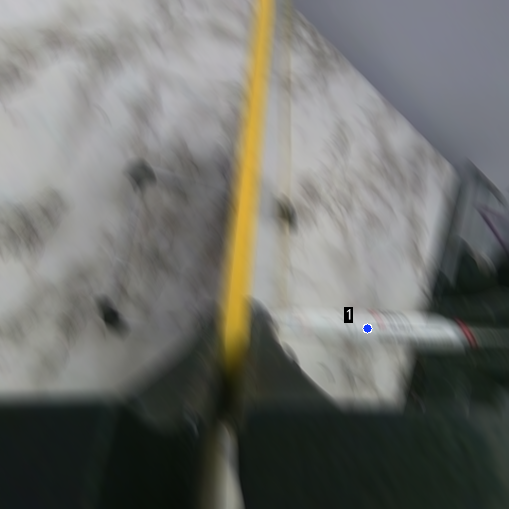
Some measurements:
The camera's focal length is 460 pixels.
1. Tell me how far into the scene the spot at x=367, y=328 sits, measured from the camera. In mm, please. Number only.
170
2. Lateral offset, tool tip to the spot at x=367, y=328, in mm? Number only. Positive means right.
+47
